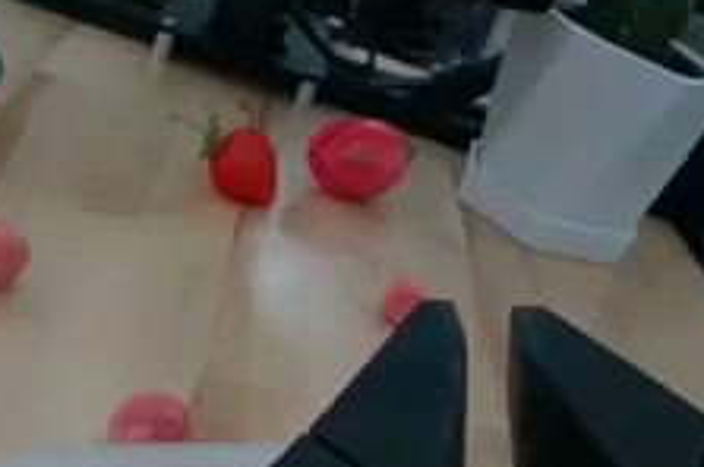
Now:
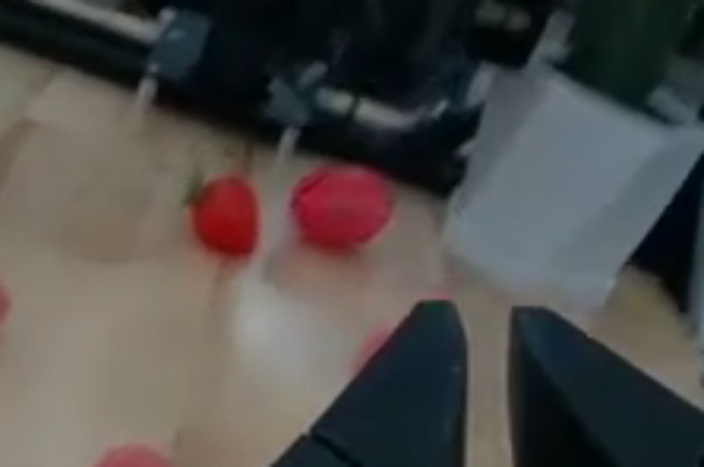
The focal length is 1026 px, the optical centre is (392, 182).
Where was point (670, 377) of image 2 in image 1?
[691, 327]
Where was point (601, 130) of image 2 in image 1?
[621, 79]
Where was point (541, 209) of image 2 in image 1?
[560, 160]
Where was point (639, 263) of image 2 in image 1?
[658, 214]
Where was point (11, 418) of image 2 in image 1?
[32, 366]
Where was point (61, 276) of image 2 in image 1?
[80, 227]
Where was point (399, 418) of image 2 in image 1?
on the gripper
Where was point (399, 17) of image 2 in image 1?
out of view
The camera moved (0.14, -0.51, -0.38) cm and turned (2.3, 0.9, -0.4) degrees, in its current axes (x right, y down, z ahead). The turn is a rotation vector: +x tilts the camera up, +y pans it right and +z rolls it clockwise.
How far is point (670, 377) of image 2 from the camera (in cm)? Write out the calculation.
Match in image 1: (691, 327)
Lens distortion: small
Corrected for the turn = (691, 327) rotated by (-2.3, -0.9, 0.4) degrees = (674, 371)
Parallax in y = 371 - 377 = -6 px, too small to triangulate
Estimated depth ~ 64.4 cm
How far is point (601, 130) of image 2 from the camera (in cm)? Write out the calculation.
Match in image 1: (621, 79)
Lens distortion: small
Corrected for the turn = (621, 79) rotated by (-2.3, -0.9, 0.4) degrees = (604, 122)
Parallax in y = 122 - 130 = -8 px, too small to triangulate
Estimated depth ~ 62.0 cm
